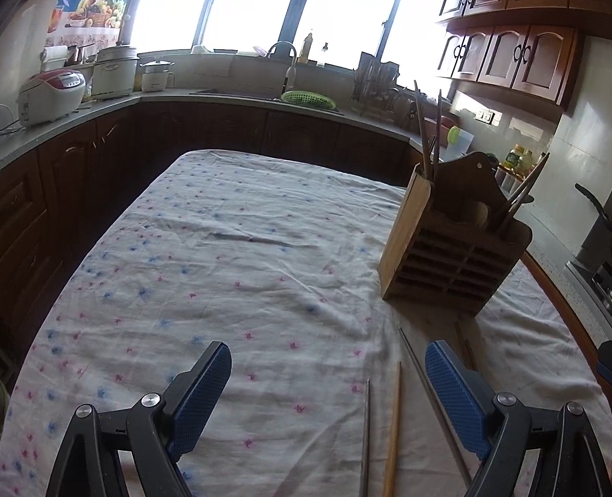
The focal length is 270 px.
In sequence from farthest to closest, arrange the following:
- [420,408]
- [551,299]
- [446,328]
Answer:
1. [551,299]
2. [446,328]
3. [420,408]

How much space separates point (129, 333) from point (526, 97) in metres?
1.451

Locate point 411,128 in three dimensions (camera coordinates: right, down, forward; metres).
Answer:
(0.661, -0.785, 1.535)

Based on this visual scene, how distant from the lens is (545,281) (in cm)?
41.9

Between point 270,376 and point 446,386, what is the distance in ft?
0.466

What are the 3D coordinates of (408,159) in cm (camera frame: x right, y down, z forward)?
(49.0, -44.3, 120.6)

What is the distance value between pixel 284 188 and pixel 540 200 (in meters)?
0.937

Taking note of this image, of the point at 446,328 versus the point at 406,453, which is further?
the point at 446,328

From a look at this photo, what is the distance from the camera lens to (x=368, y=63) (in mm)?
1318

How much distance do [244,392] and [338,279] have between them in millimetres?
165

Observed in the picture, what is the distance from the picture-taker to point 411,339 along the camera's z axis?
0.249 m

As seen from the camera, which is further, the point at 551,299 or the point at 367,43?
the point at 367,43

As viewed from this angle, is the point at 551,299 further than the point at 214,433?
Yes

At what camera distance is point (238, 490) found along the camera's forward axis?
0.114 metres

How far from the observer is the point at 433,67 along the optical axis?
148.7cm

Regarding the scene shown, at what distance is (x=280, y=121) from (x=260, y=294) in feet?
3.726

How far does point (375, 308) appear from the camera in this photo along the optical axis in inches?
10.86

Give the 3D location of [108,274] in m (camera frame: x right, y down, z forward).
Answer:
(-0.209, 0.023, 0.229)

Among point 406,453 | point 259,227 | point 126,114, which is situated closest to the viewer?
point 406,453

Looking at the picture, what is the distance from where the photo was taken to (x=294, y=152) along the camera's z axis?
128.3 cm

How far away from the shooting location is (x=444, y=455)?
0.484ft

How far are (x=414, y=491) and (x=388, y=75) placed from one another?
5.814ft

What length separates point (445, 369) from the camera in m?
0.087
